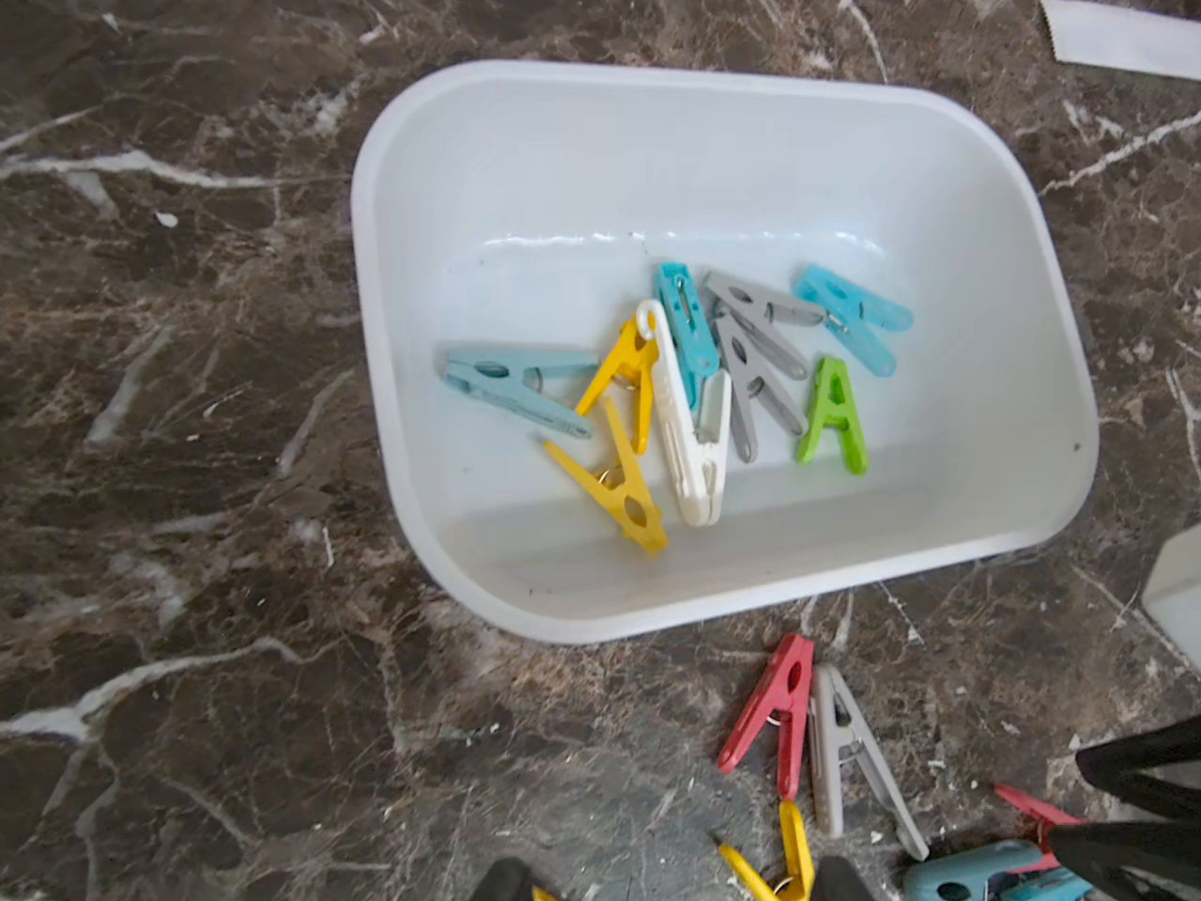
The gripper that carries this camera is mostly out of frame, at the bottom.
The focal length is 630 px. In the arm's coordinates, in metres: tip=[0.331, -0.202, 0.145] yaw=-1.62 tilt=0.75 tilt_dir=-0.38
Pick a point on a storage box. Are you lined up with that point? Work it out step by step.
Storage box: pixel (654, 152)
Spot straight below the gripper: (557, 785)
Offset right in the image ≈ 0.021 m
Offset up in the image ≈ 0.204 m
Image right, in the arm's axes = (cos(yaw), sin(yaw)) = (cos(-1.62), sin(-1.62)) = (-0.049, -0.999)
Image up, in the arm's axes = (-sin(yaw), cos(yaw)) = (0.999, -0.049)
Move = offset right · image right + offset up · image up = 0.021 · (-0.049, -0.999) + 0.204 · (0.999, -0.049) = (0.203, -0.031) m
Goal = tip + move = (0.331, -0.202) + (0.203, -0.031) = (0.534, -0.233) m
Length of the move = √(0.203² + (-0.031)²) = 0.205 m
Lined up (within 0.02 m)? 0.205 ≥ 0.02, so no
